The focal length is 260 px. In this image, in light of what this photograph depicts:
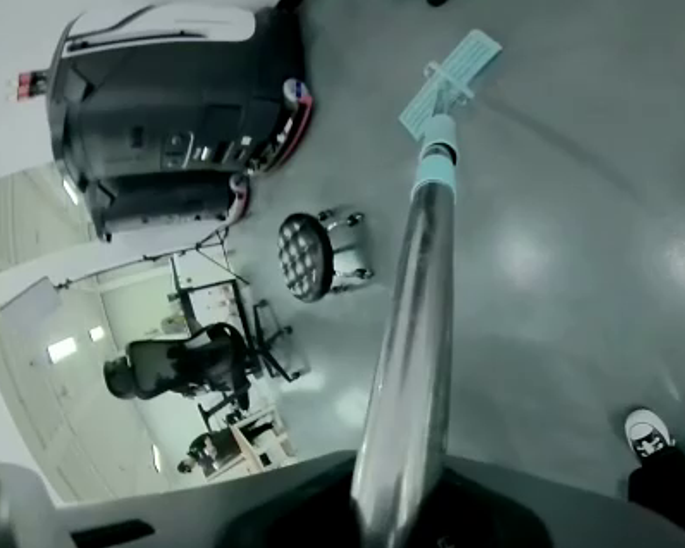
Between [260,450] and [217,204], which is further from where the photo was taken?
[260,450]

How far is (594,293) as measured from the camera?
1.451 ft

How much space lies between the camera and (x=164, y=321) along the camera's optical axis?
595.0cm

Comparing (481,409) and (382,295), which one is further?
(382,295)

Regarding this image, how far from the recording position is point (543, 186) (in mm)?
516

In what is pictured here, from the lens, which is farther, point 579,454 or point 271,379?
point 271,379

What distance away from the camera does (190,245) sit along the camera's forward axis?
1.935 meters

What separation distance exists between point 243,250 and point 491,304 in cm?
196.1

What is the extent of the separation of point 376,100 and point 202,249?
1691mm

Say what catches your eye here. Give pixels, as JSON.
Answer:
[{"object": "silver handle", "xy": [410, 326]}]

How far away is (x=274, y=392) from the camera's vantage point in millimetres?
2516

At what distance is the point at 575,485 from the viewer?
45.3 cm

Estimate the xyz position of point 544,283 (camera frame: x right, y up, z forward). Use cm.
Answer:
(50.9, -0.8, 54.0)

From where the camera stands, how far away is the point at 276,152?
4.121 ft

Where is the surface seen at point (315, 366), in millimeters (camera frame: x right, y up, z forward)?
(-183, -582, 1609)

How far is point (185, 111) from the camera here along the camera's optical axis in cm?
89.3

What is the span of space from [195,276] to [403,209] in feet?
10.067

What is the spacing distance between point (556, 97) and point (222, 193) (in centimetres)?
187.3
